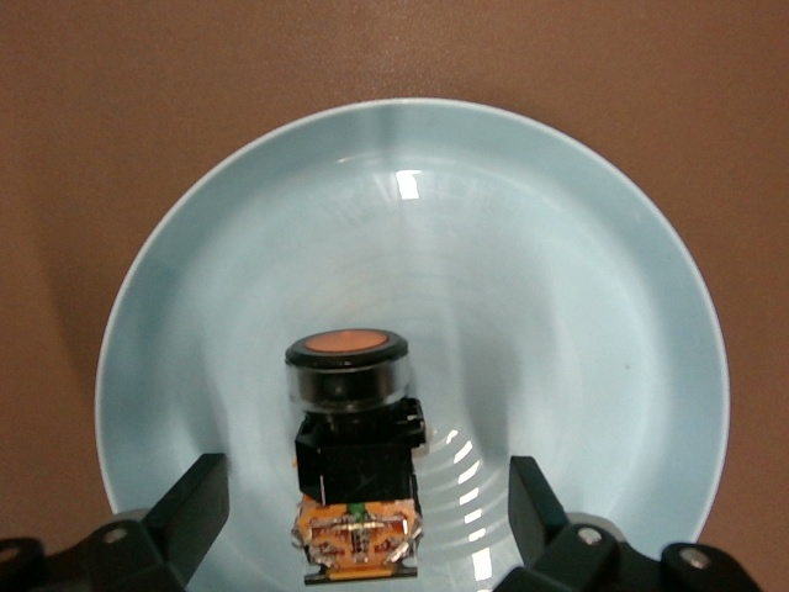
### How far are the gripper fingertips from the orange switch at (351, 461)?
Something like 1.7 in.

